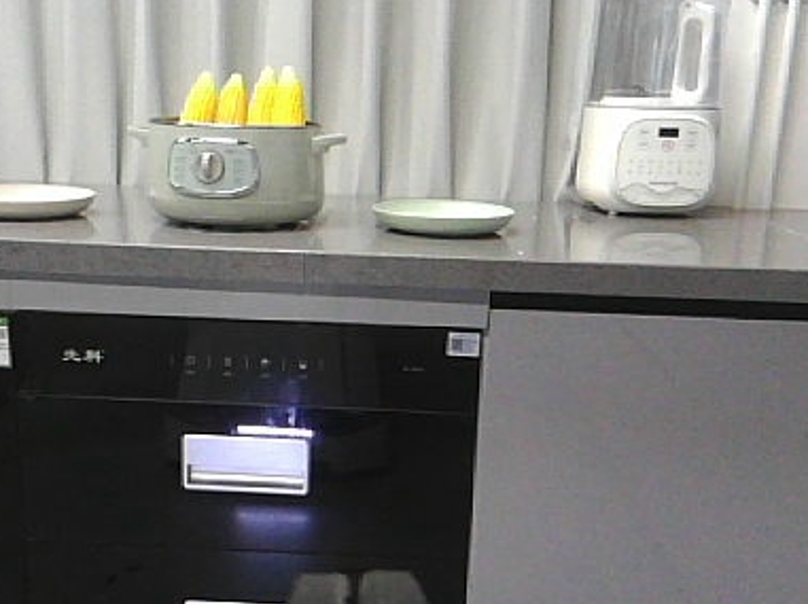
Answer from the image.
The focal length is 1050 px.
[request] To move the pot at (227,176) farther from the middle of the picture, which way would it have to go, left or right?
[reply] left
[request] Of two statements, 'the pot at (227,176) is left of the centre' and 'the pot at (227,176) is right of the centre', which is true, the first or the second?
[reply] the first
